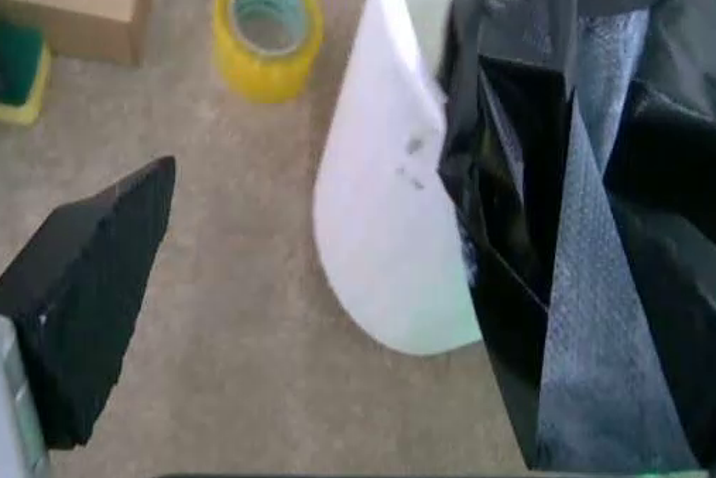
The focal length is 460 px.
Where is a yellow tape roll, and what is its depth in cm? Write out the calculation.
Position in the image: (267, 75)
Edges: (215, 32), (322, 32)
Size in pixels = 322 − 215 = 107 px
Actual size ≈ 11.8 cm
Distance from the camera = focal length × actual size ÷ size in pixels = 460 × 11.8 ÷ 107 = 50.7 cm
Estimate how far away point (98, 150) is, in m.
0.449
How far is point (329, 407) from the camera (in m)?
0.424
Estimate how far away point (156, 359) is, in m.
0.400
